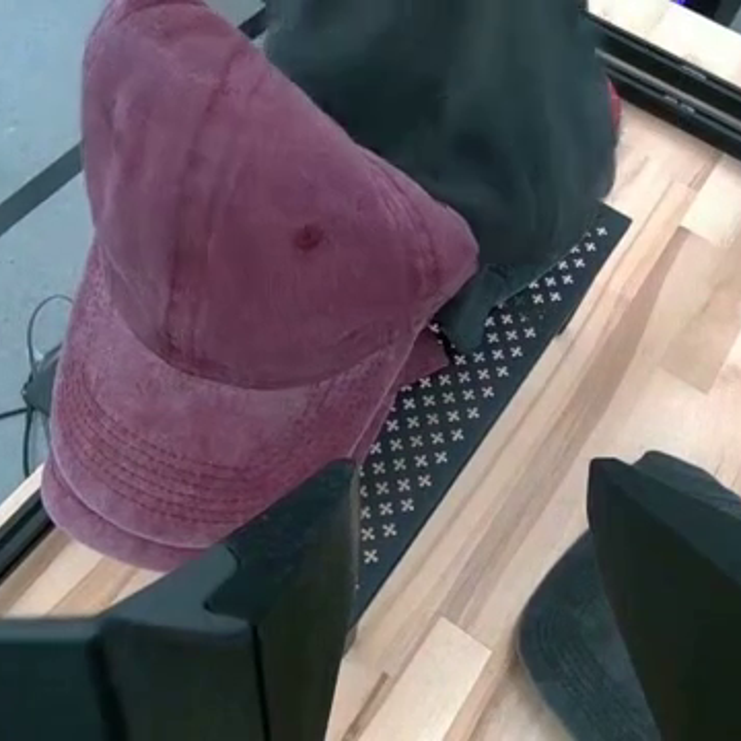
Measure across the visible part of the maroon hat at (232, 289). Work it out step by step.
Physical size ≈ 14.1 cm
Edges: (84, 275), (435, 310)
Size in pixels = √((435 - 84)² + (310 - 275)²) = 353 px
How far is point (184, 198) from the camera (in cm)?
19.1
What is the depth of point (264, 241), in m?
0.200
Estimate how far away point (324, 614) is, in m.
0.082
